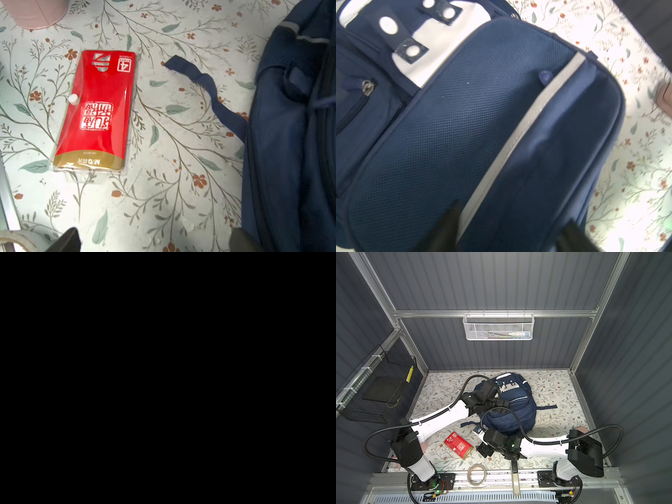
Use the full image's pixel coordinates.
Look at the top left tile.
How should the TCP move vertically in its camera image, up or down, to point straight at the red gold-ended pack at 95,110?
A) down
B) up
B
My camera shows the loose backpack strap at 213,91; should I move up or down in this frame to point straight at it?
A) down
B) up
B
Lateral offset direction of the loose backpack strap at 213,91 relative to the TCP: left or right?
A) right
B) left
A
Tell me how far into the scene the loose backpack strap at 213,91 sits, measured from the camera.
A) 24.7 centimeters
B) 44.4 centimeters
A
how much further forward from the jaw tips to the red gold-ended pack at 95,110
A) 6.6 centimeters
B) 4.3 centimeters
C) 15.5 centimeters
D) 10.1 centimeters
C
